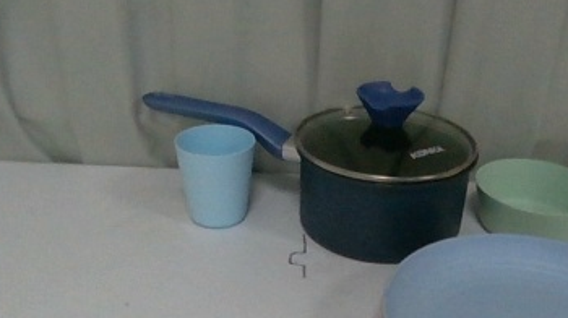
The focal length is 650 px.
Someone sharing the camera's viewpoint is told to glance toward the green bowl at (537, 192). With 12 o'clock straight ahead, should they glance nearer 3 o'clock or 9 o'clock?
[A] 9 o'clock
[B] 3 o'clock
=> B
If the light blue cup were knocked straight sideways toward the farther of the photo's left and right edges, which edge would it head for, right or left?
[A] right
[B] left
=> A
If you counted objects on each side of the photo's vertical midline, which side's count, right or left, would include the green bowl at (537, 192)?
[A] right
[B] left
=> A
